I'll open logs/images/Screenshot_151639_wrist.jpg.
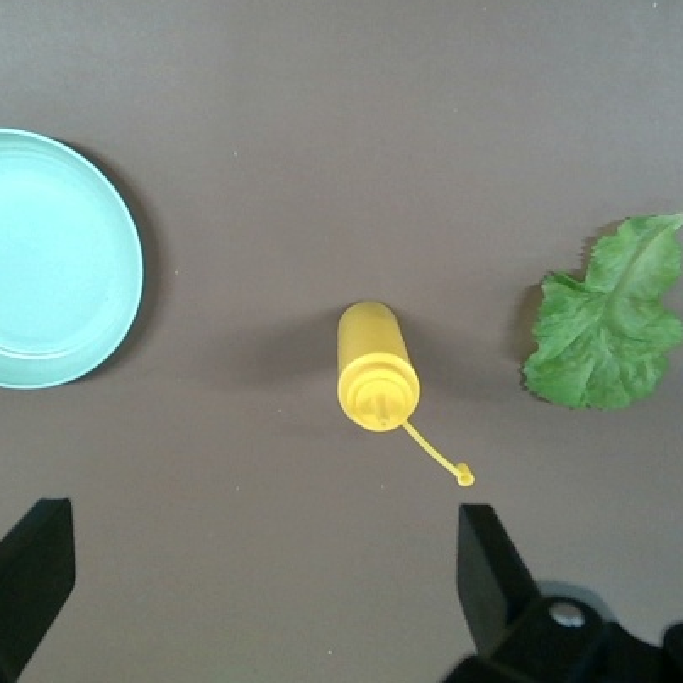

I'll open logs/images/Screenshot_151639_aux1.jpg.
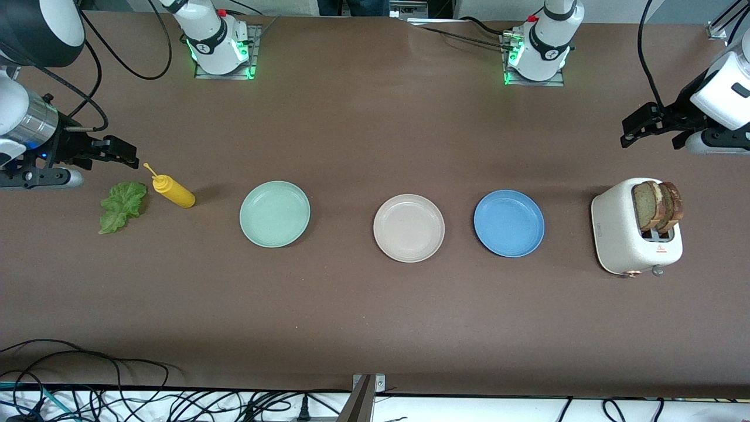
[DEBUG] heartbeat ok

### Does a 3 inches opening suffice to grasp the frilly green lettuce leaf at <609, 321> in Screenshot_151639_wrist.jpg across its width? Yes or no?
No

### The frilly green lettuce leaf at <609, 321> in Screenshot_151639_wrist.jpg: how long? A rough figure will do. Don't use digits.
Six inches

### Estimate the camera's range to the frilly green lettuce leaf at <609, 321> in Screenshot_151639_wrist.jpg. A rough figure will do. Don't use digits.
Twenty inches

